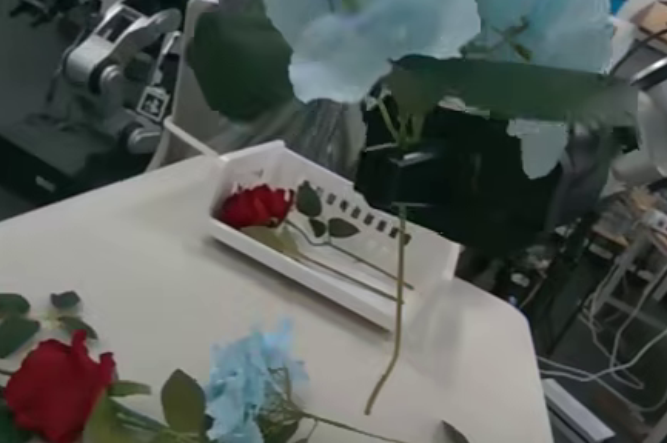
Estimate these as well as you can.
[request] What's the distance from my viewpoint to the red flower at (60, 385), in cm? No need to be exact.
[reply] Its depth is about 42 centimeters.
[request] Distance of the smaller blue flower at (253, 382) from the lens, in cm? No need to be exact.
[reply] That's 51 centimeters.
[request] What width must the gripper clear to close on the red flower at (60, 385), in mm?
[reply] I'd say 57 millimeters.
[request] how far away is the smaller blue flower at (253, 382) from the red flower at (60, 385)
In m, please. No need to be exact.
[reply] Close to 0.15 meters.
